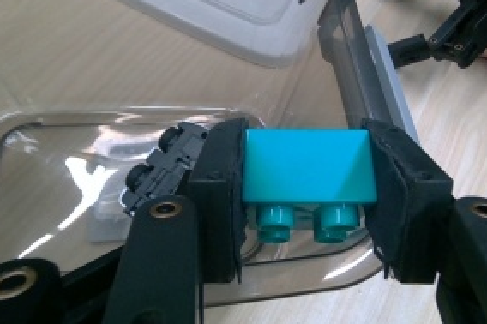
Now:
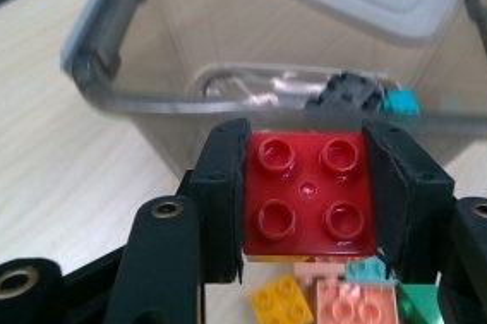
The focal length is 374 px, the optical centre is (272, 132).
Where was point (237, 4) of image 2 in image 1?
[21, 33]
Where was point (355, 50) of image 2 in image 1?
[207, 79]
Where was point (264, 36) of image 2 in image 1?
[79, 71]
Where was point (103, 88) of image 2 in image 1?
out of view
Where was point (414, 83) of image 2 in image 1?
[277, 119]
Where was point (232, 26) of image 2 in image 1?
[25, 61]
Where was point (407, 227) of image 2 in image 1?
on the gripper
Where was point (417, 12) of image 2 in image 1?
[270, 38]
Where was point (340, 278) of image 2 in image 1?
out of view
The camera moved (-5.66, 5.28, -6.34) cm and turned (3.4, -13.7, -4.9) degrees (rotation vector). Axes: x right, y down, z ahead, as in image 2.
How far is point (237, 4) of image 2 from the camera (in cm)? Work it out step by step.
Same point in image 1: (21, 33)
Lens distortion: small
Corrected for the turn = (21, 33) rotated by (-3.4, 13.7, 4.9) degrees = (144, 51)
Parallax in x = 144 - 237 = -93 px
Pixels from centre = 144 - 272 = -128 px
Depth = (focal length · move right - pixels from centre · move ahead) / parallax = (374 · (-5.66) - (-128) · (-6.34)) / (-93) = (-2116.84 - 811.52) / (-93) = -2928.36 / (-93) = 31.5 cm
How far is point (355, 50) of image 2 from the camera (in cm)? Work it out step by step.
Same point in image 1: (207, 79)
Lens distortion: small
Corrected for the turn = (207, 79) rotated by (-3.4, 13.7, 4.9) degrees = (301, 101)
Parallax in x = 301 - 355 = -54 px
Pixels from centre = 301 - 272 = 29 px
Depth = (focal length · move right - pixels from centre · move ahead) / parallax = (374 · (-5.66) - 29 · (-6.34)) / (-54) = (-2116.84 - (-183.86)) / (-54) = -1932.98 / (-54) = 35.8 cm
